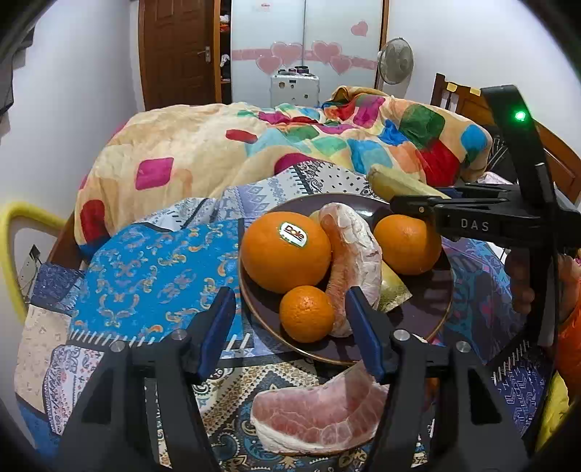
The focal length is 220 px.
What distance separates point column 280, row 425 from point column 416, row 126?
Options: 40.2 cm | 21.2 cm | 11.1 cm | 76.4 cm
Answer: 76.4 cm
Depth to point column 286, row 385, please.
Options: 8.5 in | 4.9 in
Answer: 4.9 in
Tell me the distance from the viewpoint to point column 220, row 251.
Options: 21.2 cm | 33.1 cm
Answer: 21.2 cm
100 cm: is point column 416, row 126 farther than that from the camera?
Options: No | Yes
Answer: No
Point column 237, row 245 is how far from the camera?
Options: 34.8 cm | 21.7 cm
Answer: 21.7 cm
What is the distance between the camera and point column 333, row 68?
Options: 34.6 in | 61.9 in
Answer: 61.9 in
